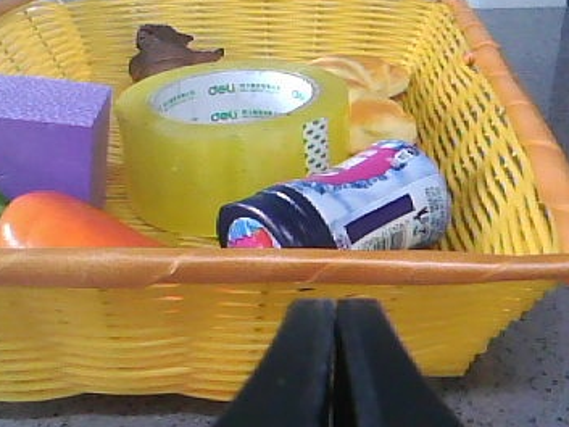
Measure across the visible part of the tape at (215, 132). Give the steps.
Real size ≈ 10.2 cm
Edges: (124, 162), (347, 127)
Apparent size = √((347 − 124)² + (162 − 127)²) = 226 px
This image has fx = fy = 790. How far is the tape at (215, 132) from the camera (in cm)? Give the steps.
Distance from the camera = focal length × real size / apparent size = 790 × 10.2 / 226 = 35.7 cm
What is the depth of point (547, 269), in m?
0.214
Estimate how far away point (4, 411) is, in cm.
26.5
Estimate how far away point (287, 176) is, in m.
0.340
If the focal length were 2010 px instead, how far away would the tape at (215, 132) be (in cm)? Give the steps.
Distance from the camera = focal length × real size / apparent size = 2010 × 10.2 / 226 = 90.7 cm
